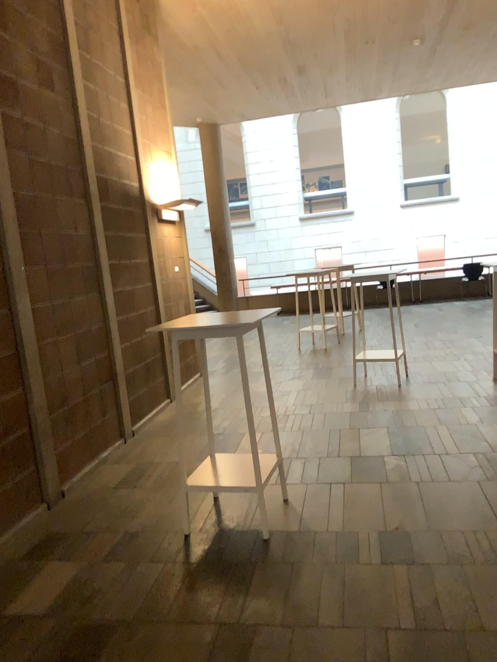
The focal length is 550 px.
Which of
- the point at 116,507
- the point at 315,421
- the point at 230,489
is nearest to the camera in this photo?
the point at 230,489

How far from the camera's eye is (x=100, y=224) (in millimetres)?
4688

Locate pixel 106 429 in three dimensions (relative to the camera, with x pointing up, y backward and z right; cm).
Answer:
(-82, -449, -118)

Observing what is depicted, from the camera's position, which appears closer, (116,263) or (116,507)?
(116,507)

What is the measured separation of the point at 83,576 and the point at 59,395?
1.42 meters

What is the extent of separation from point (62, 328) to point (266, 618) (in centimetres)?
248

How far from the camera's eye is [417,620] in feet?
7.14

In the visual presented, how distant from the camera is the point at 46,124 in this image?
3973mm

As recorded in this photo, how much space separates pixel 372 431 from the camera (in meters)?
4.37

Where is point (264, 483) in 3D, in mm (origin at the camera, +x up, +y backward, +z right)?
(-837, -2961, 79)

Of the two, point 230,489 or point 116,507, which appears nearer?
point 230,489

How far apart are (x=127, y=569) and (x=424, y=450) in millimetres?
2210

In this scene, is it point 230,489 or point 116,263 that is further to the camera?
point 116,263

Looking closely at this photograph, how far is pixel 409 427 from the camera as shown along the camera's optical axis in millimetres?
4395

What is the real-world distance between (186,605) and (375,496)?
135cm

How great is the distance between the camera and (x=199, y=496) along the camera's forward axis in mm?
3162

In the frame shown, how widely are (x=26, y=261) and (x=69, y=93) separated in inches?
68.1

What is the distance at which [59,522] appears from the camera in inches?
131

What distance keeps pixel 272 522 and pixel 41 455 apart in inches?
61.5

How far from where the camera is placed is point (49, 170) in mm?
3939

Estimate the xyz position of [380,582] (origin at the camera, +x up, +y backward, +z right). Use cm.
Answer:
(-113, -244, 59)

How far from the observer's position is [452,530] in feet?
9.23

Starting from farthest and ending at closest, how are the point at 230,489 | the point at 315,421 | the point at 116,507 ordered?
the point at 315,421
the point at 116,507
the point at 230,489
